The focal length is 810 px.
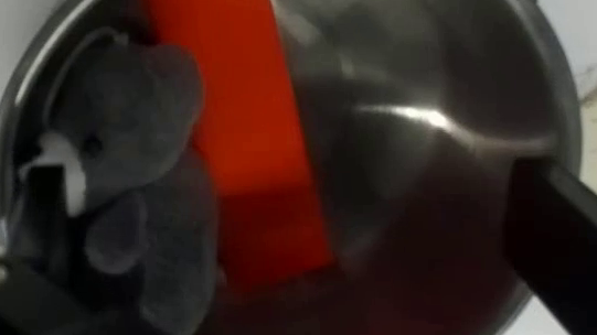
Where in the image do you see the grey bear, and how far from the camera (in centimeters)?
(123, 119), 16.3 centimeters

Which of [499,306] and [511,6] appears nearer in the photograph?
[511,6]

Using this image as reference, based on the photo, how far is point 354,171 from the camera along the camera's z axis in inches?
8.28

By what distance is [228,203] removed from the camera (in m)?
0.198

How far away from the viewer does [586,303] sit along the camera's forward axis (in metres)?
0.148

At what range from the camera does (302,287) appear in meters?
0.209

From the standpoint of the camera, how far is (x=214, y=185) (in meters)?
0.192

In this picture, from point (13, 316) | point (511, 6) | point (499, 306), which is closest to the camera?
point (13, 316)

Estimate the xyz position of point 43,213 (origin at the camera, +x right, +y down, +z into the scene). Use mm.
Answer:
(-42, 8, 129)

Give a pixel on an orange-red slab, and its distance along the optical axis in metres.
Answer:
[228, 84], 0.187 metres

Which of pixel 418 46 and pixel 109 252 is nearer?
pixel 109 252

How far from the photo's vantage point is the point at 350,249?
212 mm

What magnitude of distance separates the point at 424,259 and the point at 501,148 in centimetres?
3.3

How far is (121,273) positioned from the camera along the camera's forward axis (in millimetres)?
171

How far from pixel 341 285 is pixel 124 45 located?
0.268 ft

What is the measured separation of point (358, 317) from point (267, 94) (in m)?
0.058

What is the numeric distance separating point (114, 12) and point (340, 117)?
0.213 ft

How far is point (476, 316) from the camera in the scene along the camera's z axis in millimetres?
188

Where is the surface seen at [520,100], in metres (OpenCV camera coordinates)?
(0.045, -0.014, 0.178)
